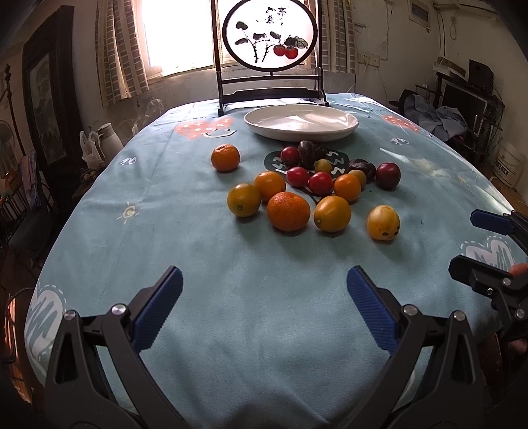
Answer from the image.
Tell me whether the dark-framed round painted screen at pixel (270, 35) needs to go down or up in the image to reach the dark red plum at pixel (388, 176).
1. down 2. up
1
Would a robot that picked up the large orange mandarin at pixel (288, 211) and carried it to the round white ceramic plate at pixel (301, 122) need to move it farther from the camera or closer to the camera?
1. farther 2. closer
1
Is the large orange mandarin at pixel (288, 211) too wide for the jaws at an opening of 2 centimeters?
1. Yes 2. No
1
